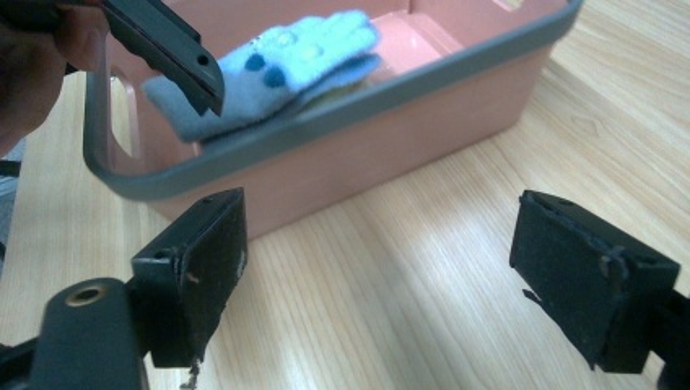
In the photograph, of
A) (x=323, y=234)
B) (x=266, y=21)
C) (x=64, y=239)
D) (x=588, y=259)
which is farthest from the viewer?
(x=266, y=21)

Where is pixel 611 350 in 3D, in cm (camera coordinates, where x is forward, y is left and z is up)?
(6.4, -4.8, -2.8)

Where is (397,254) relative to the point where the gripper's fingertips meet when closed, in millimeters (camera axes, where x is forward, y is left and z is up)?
(97, -23, -29)

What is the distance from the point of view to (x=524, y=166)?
230 mm

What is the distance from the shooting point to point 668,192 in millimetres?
207

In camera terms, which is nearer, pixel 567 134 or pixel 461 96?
pixel 461 96

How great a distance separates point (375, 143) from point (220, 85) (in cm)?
10.4

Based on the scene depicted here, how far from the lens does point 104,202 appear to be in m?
0.261

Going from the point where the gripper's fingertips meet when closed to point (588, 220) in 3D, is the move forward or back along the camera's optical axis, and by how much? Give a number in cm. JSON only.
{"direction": "back", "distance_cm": 4.0}

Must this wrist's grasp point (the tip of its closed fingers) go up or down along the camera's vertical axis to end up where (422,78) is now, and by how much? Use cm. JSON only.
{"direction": "up", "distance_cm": 6.1}

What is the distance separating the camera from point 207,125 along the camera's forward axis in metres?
0.189

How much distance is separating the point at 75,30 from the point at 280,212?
128 mm

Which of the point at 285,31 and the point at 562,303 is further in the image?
the point at 285,31

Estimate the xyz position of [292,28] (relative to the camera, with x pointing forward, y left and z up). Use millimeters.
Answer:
(228, 34, 107)

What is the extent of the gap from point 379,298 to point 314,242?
53 millimetres

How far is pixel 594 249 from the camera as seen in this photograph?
0.065 m

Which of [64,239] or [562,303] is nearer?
[562,303]

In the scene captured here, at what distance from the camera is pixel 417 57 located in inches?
11.75

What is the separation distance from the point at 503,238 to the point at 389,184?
0.077 metres

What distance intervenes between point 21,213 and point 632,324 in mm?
356

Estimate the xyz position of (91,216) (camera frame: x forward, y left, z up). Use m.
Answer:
(0.255, 0.183, -0.016)

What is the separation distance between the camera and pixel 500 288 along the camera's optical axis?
19.0 centimetres

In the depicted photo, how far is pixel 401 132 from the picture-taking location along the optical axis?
0.197 meters

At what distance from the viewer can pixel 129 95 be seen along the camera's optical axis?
0.813 feet

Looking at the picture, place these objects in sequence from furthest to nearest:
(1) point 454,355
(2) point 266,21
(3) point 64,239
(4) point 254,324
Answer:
(2) point 266,21, (3) point 64,239, (4) point 254,324, (1) point 454,355

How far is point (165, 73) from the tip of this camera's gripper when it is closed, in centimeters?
8.5

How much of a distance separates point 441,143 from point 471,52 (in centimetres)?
6.9
